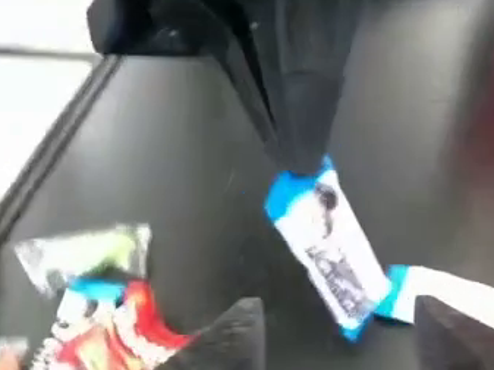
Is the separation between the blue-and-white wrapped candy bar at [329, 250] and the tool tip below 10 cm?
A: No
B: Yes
B: Yes
